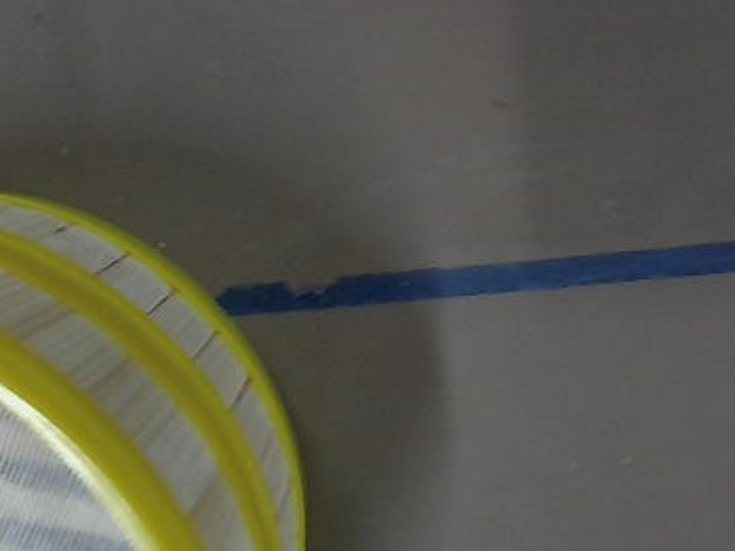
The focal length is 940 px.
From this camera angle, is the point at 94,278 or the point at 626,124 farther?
the point at 626,124

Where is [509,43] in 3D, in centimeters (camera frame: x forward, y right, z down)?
(29.8, 4.5, -7.3)

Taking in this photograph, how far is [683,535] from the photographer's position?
0.32m

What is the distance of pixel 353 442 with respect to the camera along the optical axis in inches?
12.65

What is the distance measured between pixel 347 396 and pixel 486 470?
5.5 cm

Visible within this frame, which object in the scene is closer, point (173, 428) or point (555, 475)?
point (173, 428)

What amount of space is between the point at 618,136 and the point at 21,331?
0.625ft

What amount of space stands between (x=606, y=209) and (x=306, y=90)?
0.10m

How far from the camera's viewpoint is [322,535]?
0.33m

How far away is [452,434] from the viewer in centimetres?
32.0

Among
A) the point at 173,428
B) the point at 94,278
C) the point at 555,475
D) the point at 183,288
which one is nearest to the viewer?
the point at 173,428

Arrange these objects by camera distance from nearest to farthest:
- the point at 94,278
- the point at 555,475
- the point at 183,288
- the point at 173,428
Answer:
the point at 173,428 → the point at 94,278 → the point at 183,288 → the point at 555,475

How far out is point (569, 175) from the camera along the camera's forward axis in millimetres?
304

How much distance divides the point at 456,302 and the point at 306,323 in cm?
5.0

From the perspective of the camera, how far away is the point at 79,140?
0.31 meters

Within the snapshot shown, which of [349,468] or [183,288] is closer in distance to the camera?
[183,288]

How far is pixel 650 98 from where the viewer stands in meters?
0.30

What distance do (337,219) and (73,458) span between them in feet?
0.45

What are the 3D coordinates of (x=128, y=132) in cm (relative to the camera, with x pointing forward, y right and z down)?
(30.6, -7.6, -4.5)

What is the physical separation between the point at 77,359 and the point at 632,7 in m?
0.20

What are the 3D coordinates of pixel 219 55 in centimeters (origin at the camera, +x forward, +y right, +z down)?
(30.1, -4.6, -6.9)

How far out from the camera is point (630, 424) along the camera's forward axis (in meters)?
0.32

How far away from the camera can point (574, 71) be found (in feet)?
0.98
